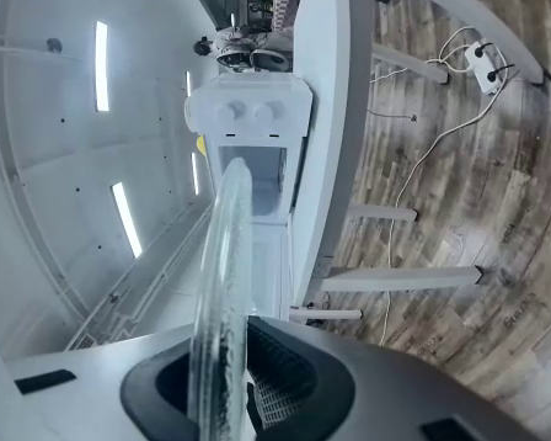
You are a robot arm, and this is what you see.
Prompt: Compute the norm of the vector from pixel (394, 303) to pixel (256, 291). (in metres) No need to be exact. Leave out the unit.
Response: 0.96

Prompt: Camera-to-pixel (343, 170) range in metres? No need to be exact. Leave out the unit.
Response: 0.32

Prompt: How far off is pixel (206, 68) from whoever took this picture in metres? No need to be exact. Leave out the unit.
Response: 4.05

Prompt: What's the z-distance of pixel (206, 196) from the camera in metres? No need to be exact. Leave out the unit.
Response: 5.53

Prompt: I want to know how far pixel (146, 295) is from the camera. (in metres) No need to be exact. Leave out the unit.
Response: 2.56

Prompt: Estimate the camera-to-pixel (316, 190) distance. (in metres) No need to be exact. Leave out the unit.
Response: 0.35

